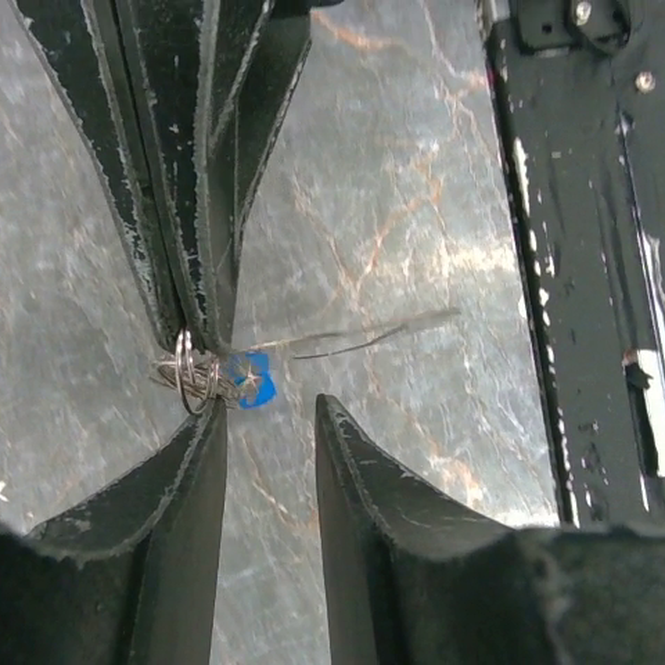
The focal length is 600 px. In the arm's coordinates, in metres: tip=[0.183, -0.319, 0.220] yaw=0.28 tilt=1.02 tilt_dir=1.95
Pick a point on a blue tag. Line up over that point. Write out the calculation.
Blue tag: at (248, 366)
Going straight down, the gripper lands at: (329, 412)
Error right in the picture ≈ -0.048 m
Error up in the picture ≈ 0.028 m
Picture right, in the arm's axes = (cos(yaw), sin(yaw)) = (cos(0.28), sin(0.28)) = (0.961, 0.276)
Picture up, in the arm's axes = (-sin(yaw), cos(yaw)) = (-0.276, 0.961)
Move = error right · picture right + error up · picture up = -0.048 · (0.961, 0.276) + 0.028 · (-0.276, 0.961) = (-0.054, 0.014) m
Target = tip + move = (0.183, -0.319) + (-0.054, 0.014) = (0.129, -0.305) m
Distance to move = √((-0.054)² + 0.014²) = 0.056 m
Lined up before the move (within 0.02 m)? 0.056 ≥ 0.02, so no
